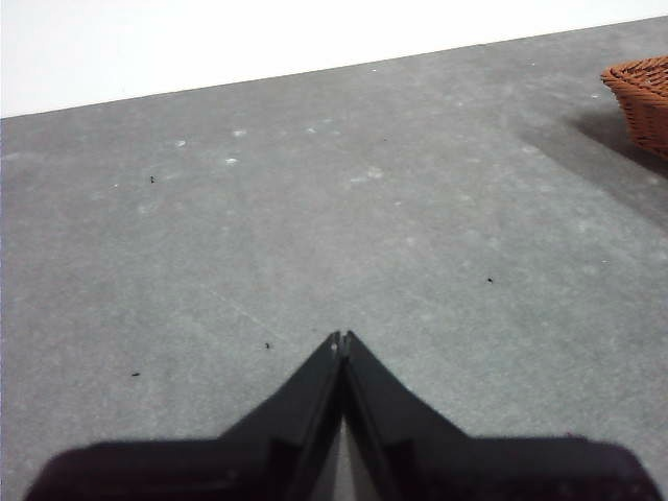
If I'm looking through this camera, how far away is the spot at (439, 331)?
Approximately 270 millimeters

Please tell me the depth of the basket at pixel (642, 88) as seen from the camera.
Approximately 389 millimeters

Pick the farther one: the spot at (593, 275) or the spot at (130, 114).
The spot at (130, 114)

what depth is the spot at (637, 235) at
Approximately 329 millimeters

How far into the scene is the spot at (121, 54), counting from the camera?
Approximately 634 millimeters

Can you tell how far the spot at (514, 37) is from the camera?
Approximately 774 millimeters

Is the spot at (498, 256) nearer than 490 millimeters to the camera or not?
Yes

